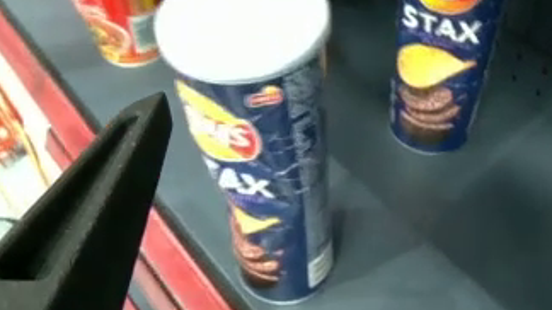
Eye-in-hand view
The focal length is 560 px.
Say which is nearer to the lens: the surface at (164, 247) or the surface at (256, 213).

The surface at (256, 213)

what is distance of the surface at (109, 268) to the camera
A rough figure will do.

About 9 centimeters

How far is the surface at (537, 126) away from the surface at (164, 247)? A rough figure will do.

About 30 centimeters

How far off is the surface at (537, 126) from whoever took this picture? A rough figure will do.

About 42 centimeters

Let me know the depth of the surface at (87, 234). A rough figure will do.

About 9 centimeters

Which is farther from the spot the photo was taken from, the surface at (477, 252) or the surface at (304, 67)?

The surface at (477, 252)

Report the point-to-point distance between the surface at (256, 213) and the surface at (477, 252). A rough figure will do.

About 17 centimeters

